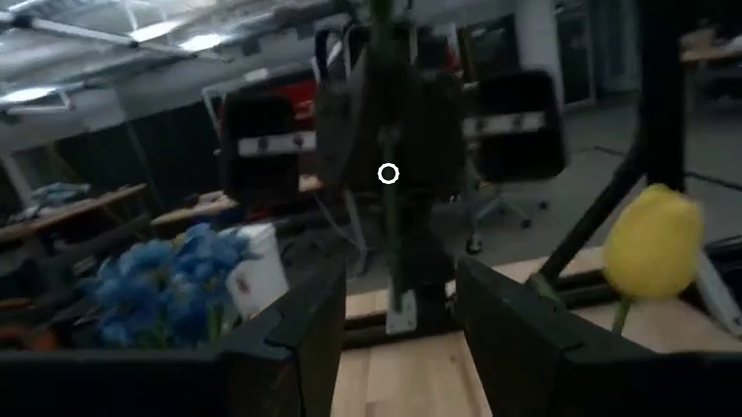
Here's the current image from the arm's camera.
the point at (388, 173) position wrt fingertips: left: 0 centimetres, up: 1 centimetre, forward: 9 centimetres
